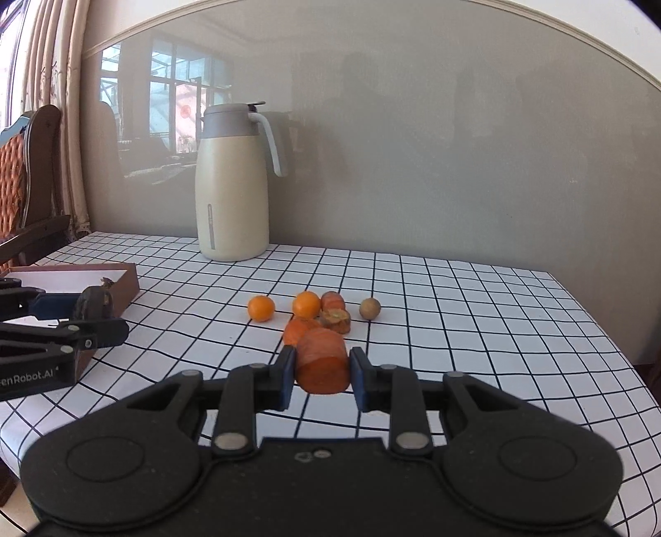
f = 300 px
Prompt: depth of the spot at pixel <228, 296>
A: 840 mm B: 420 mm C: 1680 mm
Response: B: 420 mm

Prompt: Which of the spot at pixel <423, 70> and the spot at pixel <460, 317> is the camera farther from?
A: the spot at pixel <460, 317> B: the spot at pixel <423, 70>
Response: B: the spot at pixel <423, 70>

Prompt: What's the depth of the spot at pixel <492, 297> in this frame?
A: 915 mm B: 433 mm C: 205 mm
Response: B: 433 mm

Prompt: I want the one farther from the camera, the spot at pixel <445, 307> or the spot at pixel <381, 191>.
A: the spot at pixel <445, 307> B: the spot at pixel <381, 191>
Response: B: the spot at pixel <381, 191>

